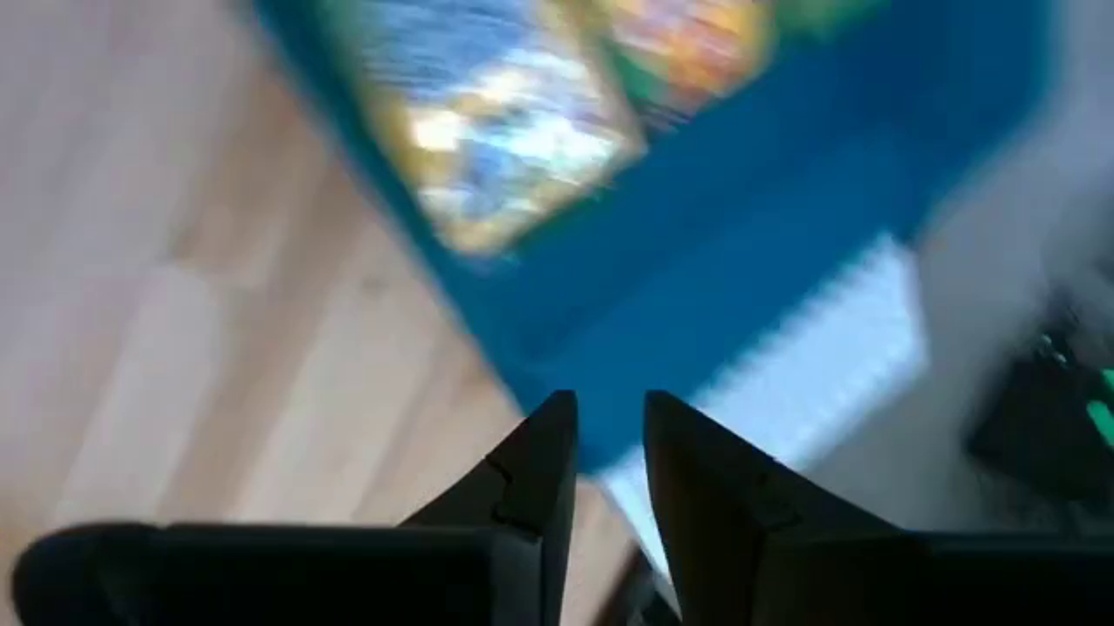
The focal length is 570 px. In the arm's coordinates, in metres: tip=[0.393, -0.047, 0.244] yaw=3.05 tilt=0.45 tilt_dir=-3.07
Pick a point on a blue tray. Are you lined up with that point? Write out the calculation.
Blue tray: pixel (632, 296)
Going straight down, the gripper lands at: (388, 234)
Offset right in the image ≈ 0.080 m
Offset up in the image ≈ -0.014 m
Image right, in the arm's axes = (cos(yaw), sin(yaw)) = (cos(3.05), sin(3.05)) = (-0.996, 0.091)
Image up, in the arm's axes = (-sin(yaw), cos(yaw)) = (-0.091, -0.996)
Move = offset right × image right + offset up × image up = 0.080 × (-0.996, 0.091) + (-0.014) × (-0.091, -0.996) = (-0.078, 0.021) m
Goal = tip + move = (0.393, -0.047) + (-0.078, 0.021) = (0.315, -0.026) m
Distance to move = √((-0.078)² + 0.021²) = 0.081 m
Lined up (within 0.02 m)? 0.081 ≥ 0.02, so no
